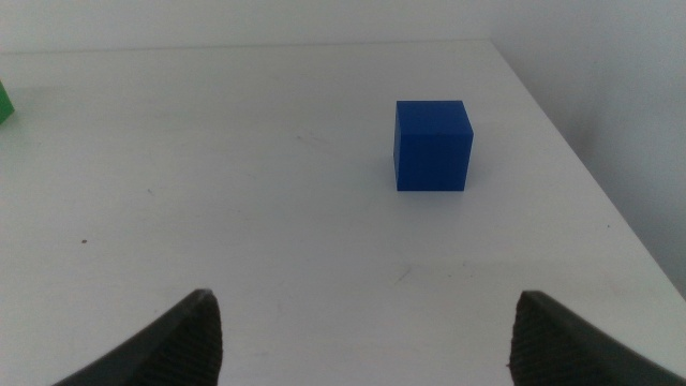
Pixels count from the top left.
**Question:** If a robot asked for the leftmost of the green cube near (5,105) and the blue cube near (434,134) picked the green cube near (5,105), did it make a mistake?
**Answer:** no

**Question:** If the image were flipped top-to-bottom, would the blue cube near (434,134) lie to the left or right of the green cube near (5,105)?
**Answer:** right

